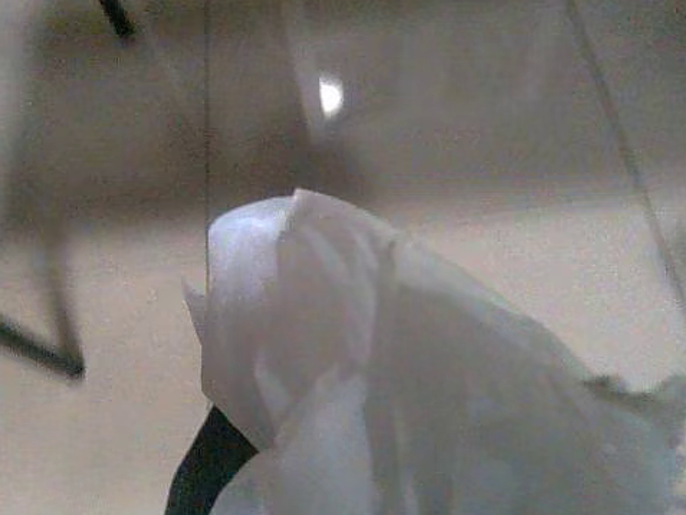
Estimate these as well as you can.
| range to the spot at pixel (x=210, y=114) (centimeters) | 82 |
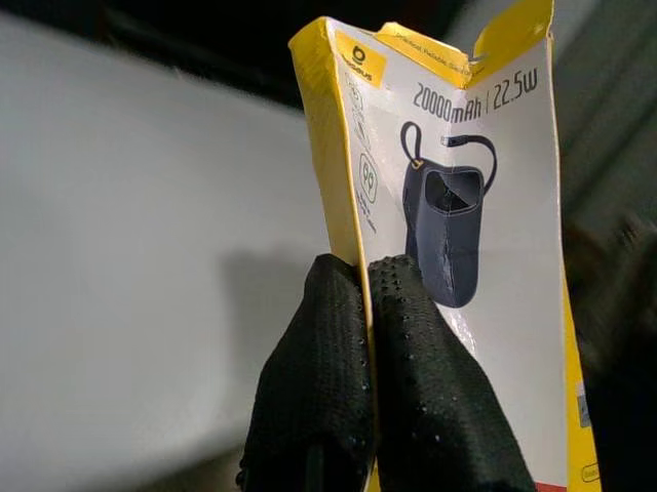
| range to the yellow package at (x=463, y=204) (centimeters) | 14 |
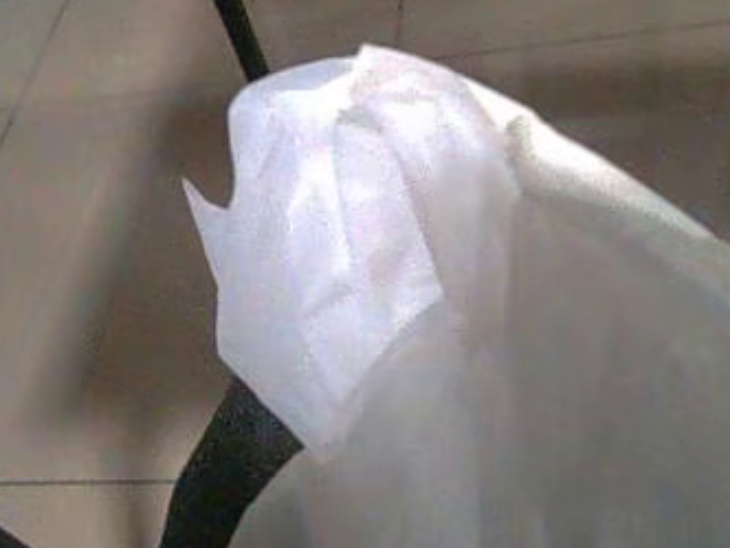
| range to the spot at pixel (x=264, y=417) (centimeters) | 8 |
